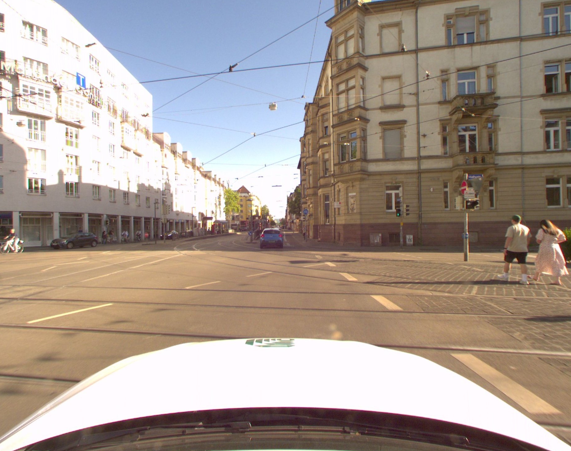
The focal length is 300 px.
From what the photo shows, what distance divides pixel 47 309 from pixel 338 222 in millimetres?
22728

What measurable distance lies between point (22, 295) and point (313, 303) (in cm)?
790

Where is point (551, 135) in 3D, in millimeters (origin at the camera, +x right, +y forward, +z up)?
(18105, 21787, 6048)

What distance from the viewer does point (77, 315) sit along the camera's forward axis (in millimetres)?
5906

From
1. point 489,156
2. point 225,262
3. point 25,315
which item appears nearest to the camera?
point 25,315

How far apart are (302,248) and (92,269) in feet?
44.9

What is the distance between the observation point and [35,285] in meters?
9.11

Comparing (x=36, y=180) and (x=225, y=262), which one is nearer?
(x=225, y=262)

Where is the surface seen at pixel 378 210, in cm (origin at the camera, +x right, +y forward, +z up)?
(685, 2295, 113)

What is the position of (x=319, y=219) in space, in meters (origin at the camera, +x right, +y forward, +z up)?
(3.48, 31.81, 0.58)

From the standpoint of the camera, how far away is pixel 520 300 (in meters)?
6.91

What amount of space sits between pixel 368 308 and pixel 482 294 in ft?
10.4

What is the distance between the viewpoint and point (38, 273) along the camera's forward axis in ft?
37.8

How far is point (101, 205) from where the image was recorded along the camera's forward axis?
1310 inches

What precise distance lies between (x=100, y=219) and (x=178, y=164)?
75.8 ft

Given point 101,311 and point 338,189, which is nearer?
point 101,311

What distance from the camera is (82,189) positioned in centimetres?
3033

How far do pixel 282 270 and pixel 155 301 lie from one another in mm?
5284

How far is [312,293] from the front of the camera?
7721 mm

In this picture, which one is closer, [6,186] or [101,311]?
[101,311]

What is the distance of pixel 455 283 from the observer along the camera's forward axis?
29.0 ft

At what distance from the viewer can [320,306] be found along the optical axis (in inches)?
259

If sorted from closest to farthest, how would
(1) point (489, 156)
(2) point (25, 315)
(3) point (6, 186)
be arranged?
(2) point (25, 315)
(1) point (489, 156)
(3) point (6, 186)
